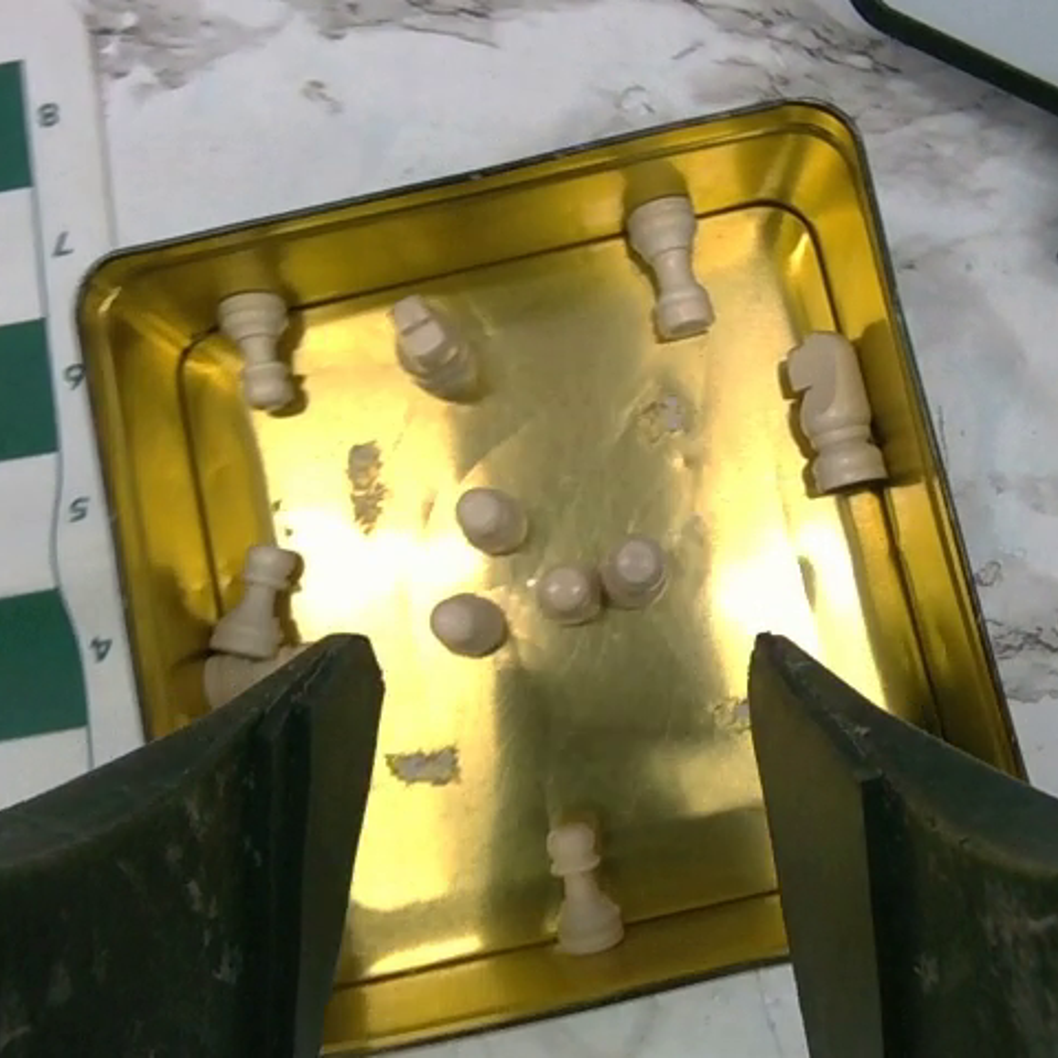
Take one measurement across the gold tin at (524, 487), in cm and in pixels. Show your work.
Physical size ~ 17.2 cm
Opposite edges: (454, 180), (641, 991)
Size in pixels = sqrt((641 - 454)**2 + (991 - 180)**2) = 832 px
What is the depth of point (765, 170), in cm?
22.7
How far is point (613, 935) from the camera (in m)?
0.22
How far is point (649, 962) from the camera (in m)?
0.20
